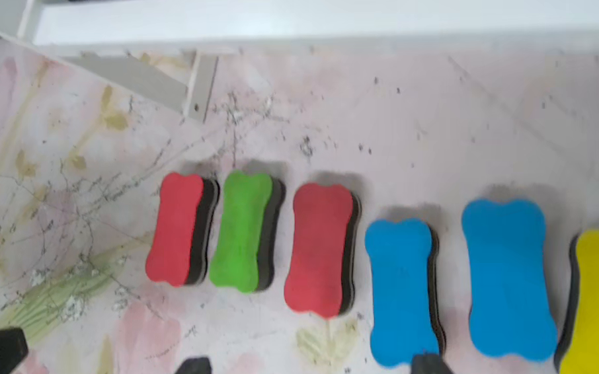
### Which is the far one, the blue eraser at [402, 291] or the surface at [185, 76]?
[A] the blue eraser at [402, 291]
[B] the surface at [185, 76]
[B] the surface at [185, 76]

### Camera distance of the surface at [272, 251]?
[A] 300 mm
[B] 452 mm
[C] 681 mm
[A] 300 mm

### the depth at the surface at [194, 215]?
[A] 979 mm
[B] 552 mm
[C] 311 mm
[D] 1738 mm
[C] 311 mm

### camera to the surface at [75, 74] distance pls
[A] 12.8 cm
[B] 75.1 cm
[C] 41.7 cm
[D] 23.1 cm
[C] 41.7 cm

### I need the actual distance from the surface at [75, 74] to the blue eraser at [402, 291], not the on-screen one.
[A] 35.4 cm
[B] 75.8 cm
[A] 35.4 cm

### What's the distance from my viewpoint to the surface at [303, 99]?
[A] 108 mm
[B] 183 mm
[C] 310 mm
[C] 310 mm

